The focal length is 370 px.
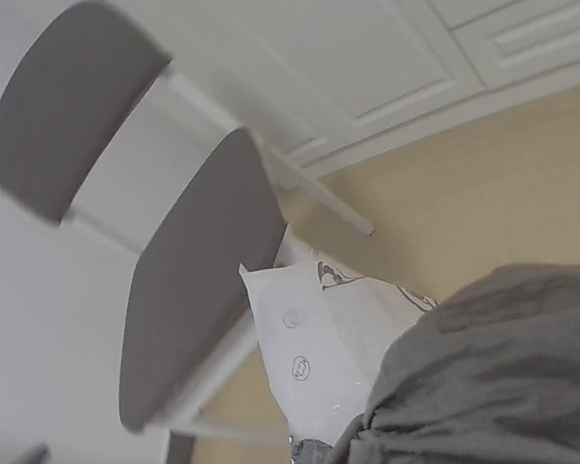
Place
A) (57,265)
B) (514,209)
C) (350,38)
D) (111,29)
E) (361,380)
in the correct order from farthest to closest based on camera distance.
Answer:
(57,265) → (350,38) → (514,209) → (111,29) → (361,380)

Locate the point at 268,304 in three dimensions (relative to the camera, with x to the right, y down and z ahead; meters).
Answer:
(-0.008, 0.026, 0.134)

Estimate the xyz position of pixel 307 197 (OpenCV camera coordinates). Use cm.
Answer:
(5.6, -11.2, 122.7)

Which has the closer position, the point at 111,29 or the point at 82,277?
the point at 111,29

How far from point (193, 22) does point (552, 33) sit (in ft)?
2.439

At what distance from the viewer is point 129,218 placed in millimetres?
1198

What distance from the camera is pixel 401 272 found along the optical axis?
0.790 metres

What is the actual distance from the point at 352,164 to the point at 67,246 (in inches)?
34.57

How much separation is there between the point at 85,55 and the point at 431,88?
68.1 cm

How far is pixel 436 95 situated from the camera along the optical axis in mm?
769

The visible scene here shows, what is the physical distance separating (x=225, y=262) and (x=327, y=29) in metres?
0.532

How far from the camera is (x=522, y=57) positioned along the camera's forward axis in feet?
1.970

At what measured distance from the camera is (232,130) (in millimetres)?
675

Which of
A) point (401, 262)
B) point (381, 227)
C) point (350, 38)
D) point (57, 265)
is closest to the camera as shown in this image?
point (350, 38)

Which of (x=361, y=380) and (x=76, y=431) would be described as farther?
(x=76, y=431)

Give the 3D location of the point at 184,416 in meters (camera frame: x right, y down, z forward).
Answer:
(-0.163, 0.264, 0.524)

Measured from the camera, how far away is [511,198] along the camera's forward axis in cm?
64.3

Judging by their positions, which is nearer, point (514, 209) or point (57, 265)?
point (514, 209)

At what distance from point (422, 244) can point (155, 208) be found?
88.6cm

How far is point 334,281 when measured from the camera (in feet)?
0.405

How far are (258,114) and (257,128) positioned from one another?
0.188ft

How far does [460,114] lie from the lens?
0.805 m

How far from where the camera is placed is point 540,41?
21.81 inches
